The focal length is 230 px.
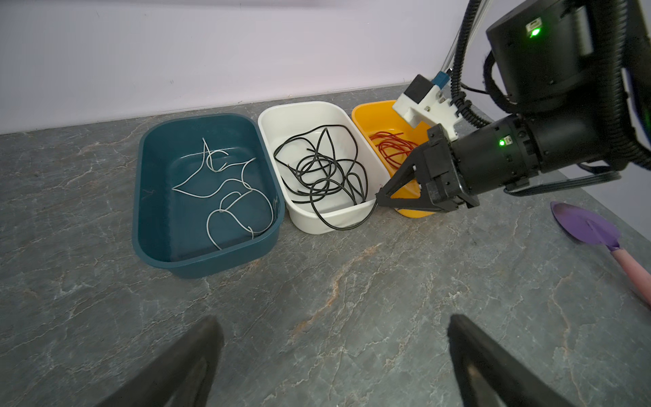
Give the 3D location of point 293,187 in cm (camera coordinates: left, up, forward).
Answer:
(6.2, 2.1, 39.2)

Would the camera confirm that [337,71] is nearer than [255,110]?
No

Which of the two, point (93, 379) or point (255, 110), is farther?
point (255, 110)

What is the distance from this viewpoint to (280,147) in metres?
0.438

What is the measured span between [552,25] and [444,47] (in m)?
0.696

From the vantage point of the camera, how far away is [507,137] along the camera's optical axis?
0.191 meters

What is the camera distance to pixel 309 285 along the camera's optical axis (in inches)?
11.90

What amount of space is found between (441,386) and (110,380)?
1.124 ft

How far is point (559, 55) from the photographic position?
14.8cm

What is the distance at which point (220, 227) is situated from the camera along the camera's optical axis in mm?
331

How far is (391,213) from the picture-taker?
0.391 meters

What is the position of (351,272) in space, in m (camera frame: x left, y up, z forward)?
(-0.030, -0.094, 0.320)

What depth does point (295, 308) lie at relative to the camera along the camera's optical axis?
28.4 cm

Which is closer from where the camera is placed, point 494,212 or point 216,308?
point 216,308

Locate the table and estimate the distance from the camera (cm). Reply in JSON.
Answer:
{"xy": [351, 282], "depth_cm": 31.2}

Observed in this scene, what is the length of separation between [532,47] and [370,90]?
1.710 ft

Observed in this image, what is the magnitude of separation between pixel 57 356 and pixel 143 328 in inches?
2.88

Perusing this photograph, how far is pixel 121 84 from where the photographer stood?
43.7 centimetres
